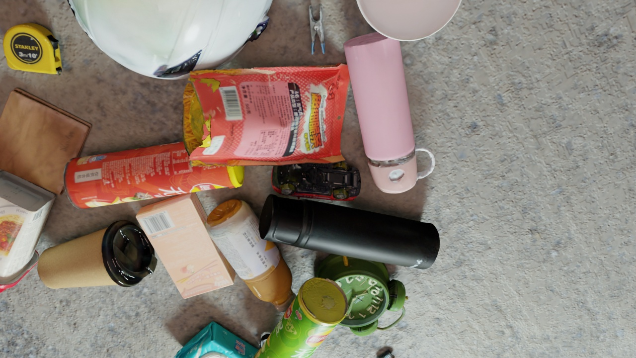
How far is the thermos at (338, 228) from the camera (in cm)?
63.0
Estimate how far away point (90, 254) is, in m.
0.595
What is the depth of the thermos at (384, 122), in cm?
57.1
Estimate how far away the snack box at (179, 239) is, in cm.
66.8
